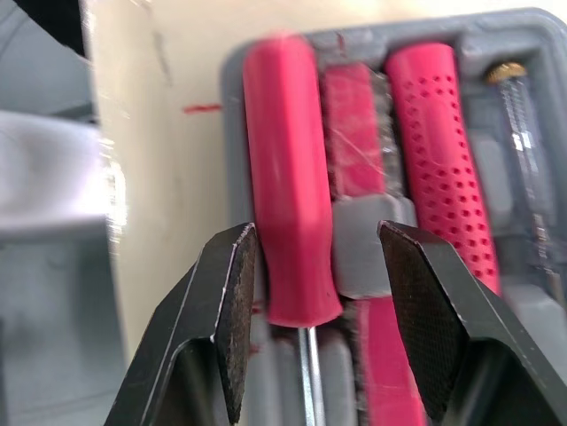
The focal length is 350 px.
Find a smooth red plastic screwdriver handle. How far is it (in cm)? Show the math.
Pixel: (288, 177)
Edges: (274, 37), (306, 327)
Apparent span = sqrt((306 - 274)**2 + (327 - 37)**2) = 292 px
Physical span ~ 8.4 cm
Distance from the camera = focal length * physical span / apparent span = 350 * 8.4 / 292 = 10.1 cm
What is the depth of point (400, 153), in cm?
11.4
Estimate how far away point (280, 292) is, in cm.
9.9
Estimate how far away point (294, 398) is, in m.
0.102
